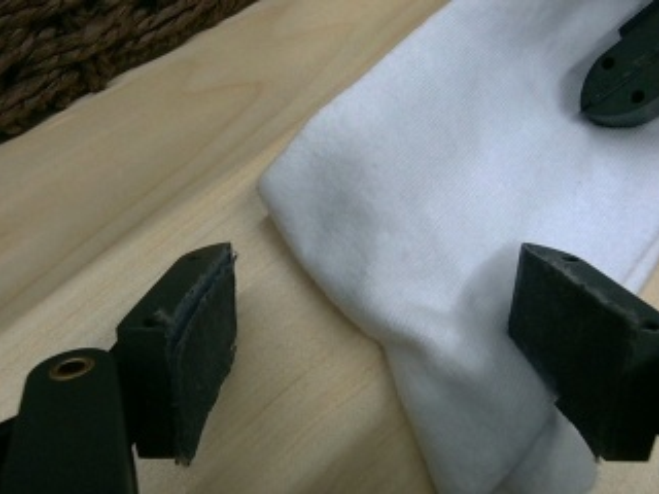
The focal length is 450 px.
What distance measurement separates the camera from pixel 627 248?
101 mm

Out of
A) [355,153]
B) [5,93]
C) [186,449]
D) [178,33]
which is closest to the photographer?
[186,449]

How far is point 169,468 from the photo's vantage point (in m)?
0.09

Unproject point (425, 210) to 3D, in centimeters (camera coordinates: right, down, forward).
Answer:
(2.0, -0.8, 9.4)

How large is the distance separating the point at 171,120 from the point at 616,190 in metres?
0.12

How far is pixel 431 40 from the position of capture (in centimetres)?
11.3

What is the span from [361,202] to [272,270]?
34 millimetres

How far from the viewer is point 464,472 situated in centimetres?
9.2

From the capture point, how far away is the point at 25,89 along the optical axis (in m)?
0.12

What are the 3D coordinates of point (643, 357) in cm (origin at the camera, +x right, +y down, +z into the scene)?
(4.4, 1.5, 6.1)

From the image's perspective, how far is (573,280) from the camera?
73 millimetres

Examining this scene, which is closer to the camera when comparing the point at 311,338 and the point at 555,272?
the point at 555,272

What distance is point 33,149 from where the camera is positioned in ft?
0.41

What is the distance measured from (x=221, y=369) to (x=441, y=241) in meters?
0.05

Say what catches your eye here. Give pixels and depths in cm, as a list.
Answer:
- white sock [474, 175]: 10.0 cm

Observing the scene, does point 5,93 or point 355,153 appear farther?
point 5,93

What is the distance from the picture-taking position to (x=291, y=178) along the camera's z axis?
94 millimetres

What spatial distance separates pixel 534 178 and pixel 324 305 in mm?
58
